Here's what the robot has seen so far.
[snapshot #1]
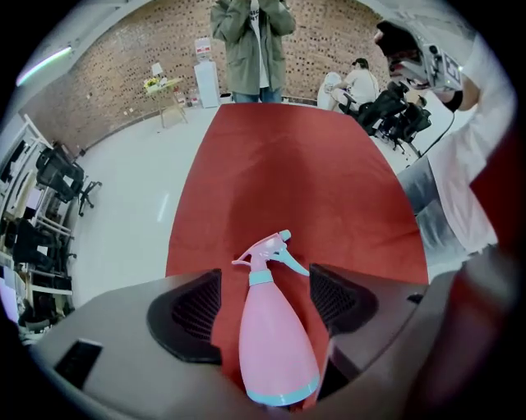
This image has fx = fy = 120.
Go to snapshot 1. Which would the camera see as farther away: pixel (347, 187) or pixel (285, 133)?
pixel (285, 133)

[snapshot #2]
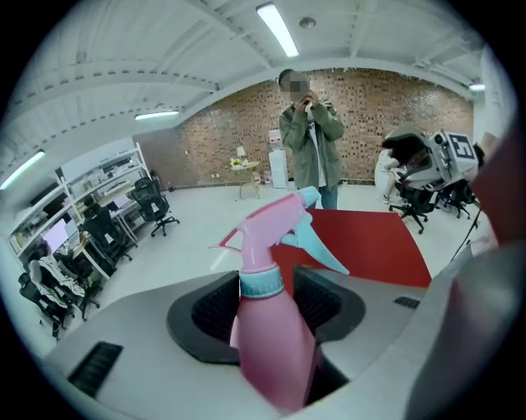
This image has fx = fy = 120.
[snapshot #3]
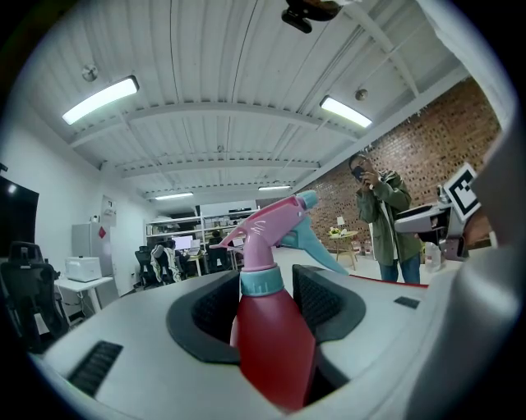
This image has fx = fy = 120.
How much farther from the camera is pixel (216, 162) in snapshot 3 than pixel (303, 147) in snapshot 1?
2.305 meters

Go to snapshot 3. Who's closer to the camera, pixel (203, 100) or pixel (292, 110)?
pixel (203, 100)

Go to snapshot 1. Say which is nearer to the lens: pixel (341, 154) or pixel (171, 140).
pixel (341, 154)

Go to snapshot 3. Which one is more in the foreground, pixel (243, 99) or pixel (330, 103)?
pixel (330, 103)

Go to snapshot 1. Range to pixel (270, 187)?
0.243 meters

